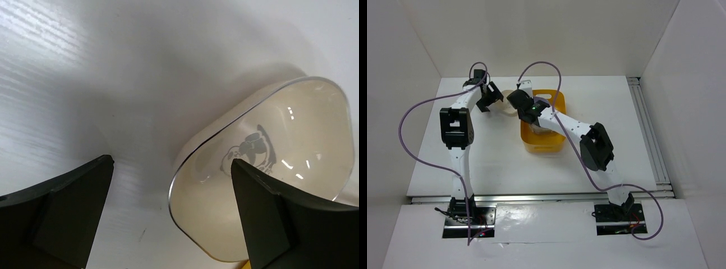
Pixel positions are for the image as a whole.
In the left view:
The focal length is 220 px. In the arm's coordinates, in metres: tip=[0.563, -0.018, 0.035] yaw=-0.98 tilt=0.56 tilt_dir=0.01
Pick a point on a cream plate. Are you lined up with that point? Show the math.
Cream plate: at (280, 145)
Spot straight below the gripper: (165, 152)
Error right in the picture ≈ 0.100 m
Error up in the picture ≈ -0.007 m (as if seen from straight overhead; perspective puts the point's pixel above the landing spot)
Picture right, in the arm's axes = (cos(yaw), sin(yaw)) = (cos(-0.98), sin(-0.98)) = (0.557, -0.830)
Picture up, in the arm's axes = (-sin(yaw), cos(yaw)) = (0.830, 0.557)
Move = error right × picture right + error up × picture up = 0.100 × (0.557, -0.830) + (-0.007) × (0.830, 0.557) = (0.050, -0.087) m
Target = tip + move = (0.563, -0.018) + (0.050, -0.087) = (0.613, -0.105) m
Distance to move = √(0.050² + (-0.087)²) = 0.100 m
Lined up (within 0.02 m)? 0.100 ≥ 0.02, so no
